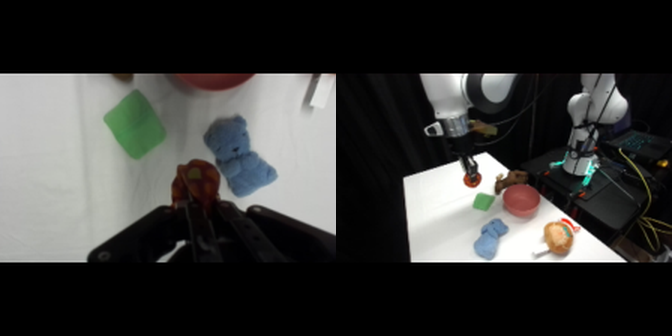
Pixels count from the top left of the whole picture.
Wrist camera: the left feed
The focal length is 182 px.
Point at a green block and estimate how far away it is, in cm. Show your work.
Position in the image: (135, 123)
Endpoints: (119, 103), (152, 147)
Size in pixels = sqrt((152 - 119)^2 + (147 - 103)^2) = 55 px
True size: about 9.6 cm
Depth = focal length * true size / size in pixels = 182 * 9.6 / 55 = 31.8 cm
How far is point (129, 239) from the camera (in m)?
0.089
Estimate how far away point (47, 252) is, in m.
0.386
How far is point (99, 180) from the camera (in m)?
0.356
